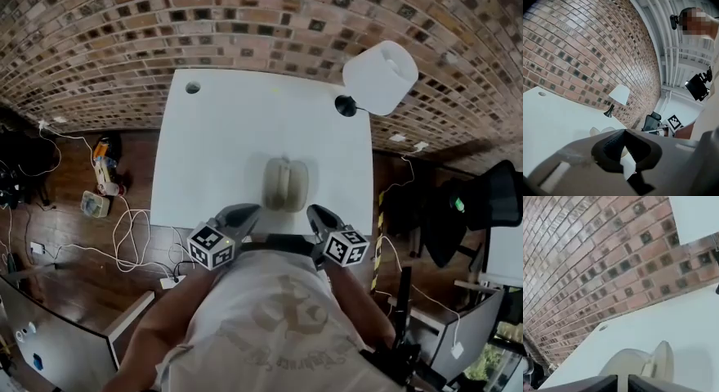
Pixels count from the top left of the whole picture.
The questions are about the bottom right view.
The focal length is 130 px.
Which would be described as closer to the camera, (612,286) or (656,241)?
(656,241)

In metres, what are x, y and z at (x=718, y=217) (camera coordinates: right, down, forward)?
(0.229, -0.192, 0.246)

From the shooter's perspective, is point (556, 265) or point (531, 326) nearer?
point (556, 265)

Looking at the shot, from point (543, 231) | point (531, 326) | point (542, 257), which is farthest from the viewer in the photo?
point (531, 326)

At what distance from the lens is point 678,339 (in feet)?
0.949

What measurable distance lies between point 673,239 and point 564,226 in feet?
1.840

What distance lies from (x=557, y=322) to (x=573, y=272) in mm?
535

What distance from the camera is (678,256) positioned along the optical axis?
0.486 meters

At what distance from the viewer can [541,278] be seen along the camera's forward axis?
35.22 inches

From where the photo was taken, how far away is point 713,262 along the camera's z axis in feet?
1.418

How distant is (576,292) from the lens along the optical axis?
78.7 cm

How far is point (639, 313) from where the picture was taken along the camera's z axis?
0.589 m

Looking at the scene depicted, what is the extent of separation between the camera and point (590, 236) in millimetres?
617

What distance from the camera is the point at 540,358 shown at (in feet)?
5.555

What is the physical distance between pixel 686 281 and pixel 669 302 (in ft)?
0.367

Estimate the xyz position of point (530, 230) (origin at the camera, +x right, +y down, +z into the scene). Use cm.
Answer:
(-63.4, -47.0, 77.5)

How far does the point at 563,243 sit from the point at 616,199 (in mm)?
383
